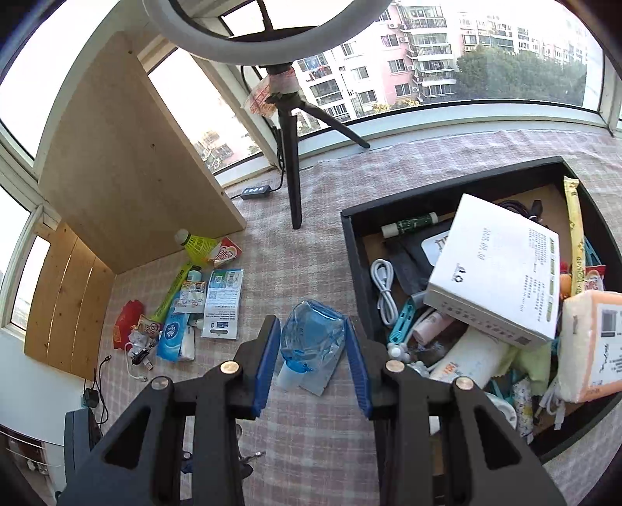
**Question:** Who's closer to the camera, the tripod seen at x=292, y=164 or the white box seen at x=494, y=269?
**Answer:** the white box

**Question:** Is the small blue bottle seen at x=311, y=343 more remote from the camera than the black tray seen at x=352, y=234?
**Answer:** no

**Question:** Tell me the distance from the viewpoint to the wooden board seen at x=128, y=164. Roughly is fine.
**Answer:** 29 cm

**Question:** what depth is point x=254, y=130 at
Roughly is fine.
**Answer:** 34 cm

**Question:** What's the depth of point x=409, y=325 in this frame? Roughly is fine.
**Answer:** 21 cm

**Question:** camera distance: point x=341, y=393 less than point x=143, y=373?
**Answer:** yes

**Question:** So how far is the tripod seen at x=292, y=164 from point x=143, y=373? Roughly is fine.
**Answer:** 48 cm

